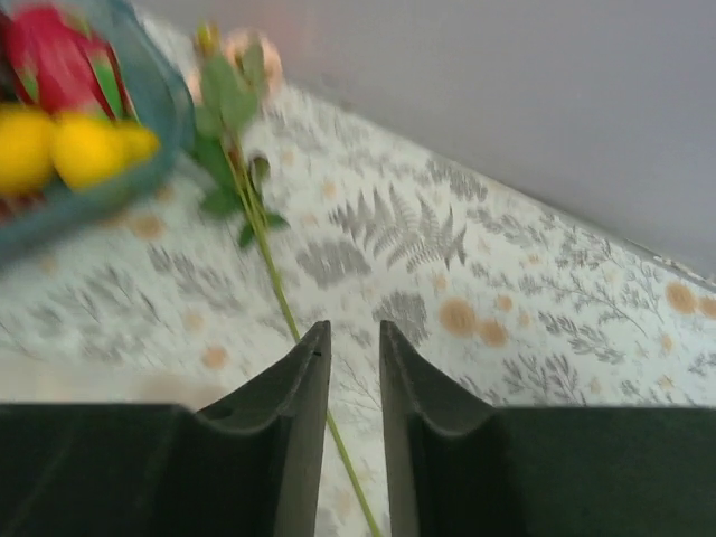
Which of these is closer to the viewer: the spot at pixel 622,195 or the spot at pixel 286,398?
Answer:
the spot at pixel 286,398
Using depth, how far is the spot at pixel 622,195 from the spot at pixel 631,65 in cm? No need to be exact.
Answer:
about 16 cm
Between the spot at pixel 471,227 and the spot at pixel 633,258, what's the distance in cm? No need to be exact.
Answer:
about 21 cm
